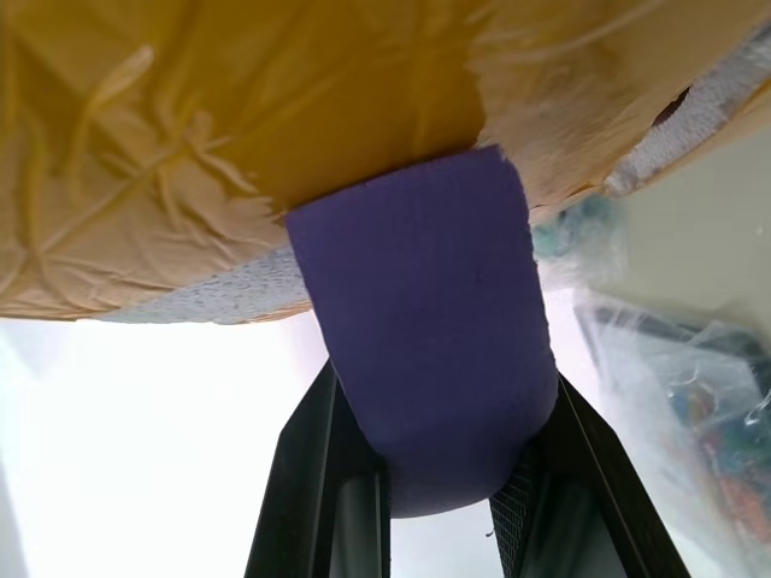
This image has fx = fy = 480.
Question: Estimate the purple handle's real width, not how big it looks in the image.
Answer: 1.1 inches

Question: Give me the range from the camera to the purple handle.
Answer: 2.3 inches

